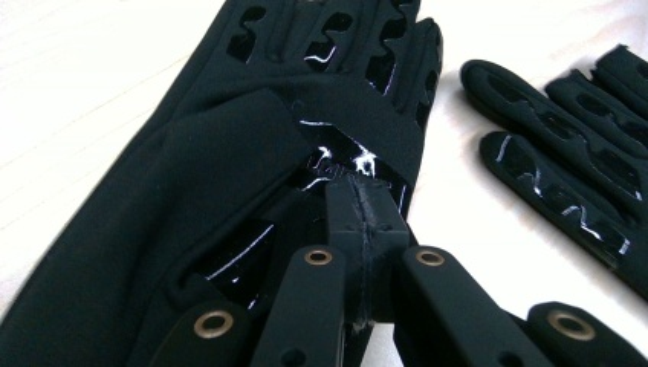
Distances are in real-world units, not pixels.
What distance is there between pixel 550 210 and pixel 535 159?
0.019 m

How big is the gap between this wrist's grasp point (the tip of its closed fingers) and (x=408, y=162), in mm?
25

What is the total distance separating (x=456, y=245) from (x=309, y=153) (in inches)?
2.46

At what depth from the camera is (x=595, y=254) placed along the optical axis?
0.387 feet

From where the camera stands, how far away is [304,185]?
108 mm

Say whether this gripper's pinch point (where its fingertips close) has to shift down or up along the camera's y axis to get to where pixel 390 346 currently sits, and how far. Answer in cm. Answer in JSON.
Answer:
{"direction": "down", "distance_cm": 3.6}

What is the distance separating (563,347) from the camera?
51 mm

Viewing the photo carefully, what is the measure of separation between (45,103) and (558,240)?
0.679 ft

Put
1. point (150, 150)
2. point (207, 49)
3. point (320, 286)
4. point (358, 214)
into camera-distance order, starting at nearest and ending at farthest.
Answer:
point (320, 286) → point (358, 214) → point (150, 150) → point (207, 49)

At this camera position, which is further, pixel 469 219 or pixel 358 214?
pixel 469 219

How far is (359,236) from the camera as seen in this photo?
0.078 meters

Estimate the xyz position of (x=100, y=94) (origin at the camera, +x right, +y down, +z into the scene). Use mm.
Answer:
(-92, -37, 135)

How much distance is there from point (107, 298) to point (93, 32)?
4.99 inches

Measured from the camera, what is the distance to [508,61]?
0.162 meters

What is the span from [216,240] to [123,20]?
0.414 feet

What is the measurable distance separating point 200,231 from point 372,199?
50mm

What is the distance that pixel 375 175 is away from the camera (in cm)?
10.9

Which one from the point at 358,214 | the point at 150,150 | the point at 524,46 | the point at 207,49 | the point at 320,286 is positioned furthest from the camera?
the point at 524,46

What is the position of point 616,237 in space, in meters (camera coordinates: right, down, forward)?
(0.101, 0.019, 0.113)

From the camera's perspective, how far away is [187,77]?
0.431 ft

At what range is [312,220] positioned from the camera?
100mm

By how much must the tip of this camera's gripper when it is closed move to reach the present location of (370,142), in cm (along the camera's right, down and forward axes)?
(0.7, -2.2, 0.2)

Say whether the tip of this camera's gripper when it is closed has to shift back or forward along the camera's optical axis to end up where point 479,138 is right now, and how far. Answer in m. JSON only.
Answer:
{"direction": "forward", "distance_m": 0.027}

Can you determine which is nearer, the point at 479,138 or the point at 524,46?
the point at 479,138

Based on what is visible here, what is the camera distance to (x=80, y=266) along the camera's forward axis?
86 mm

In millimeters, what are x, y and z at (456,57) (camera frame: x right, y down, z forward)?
(64, -61, 160)

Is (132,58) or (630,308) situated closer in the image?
(630,308)
